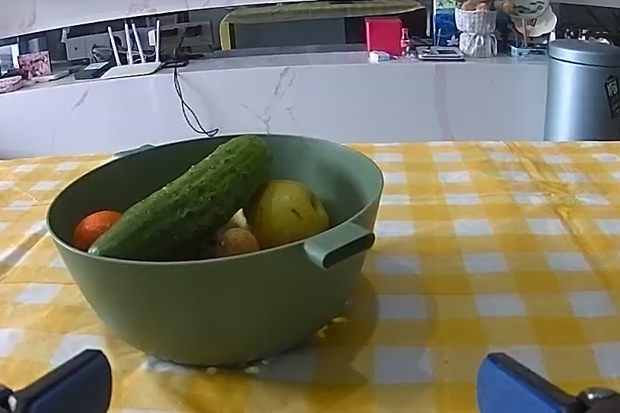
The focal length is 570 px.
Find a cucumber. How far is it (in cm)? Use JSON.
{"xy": [187, 198], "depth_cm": 30.1}
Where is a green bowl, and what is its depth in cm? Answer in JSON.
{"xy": [214, 301], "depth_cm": 24.9}
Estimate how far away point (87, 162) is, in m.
0.638
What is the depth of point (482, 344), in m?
0.295
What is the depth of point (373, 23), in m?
1.807
